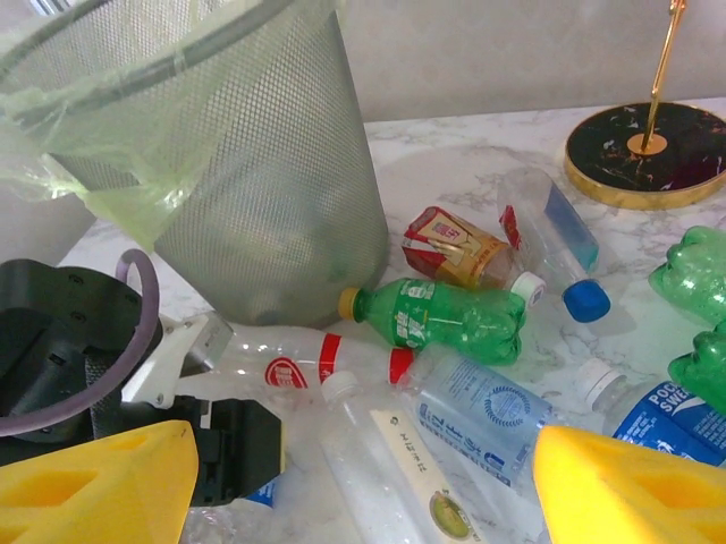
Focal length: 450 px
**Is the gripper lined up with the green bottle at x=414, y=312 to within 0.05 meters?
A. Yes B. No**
B.

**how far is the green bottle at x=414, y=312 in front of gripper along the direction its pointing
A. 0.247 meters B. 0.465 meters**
A.

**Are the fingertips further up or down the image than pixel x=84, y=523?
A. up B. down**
A.

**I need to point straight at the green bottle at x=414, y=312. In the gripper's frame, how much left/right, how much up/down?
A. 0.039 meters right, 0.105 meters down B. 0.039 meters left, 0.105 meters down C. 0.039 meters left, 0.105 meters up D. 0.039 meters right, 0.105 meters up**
A.

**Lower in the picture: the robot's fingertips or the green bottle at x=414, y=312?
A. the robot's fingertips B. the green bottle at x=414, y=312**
A.

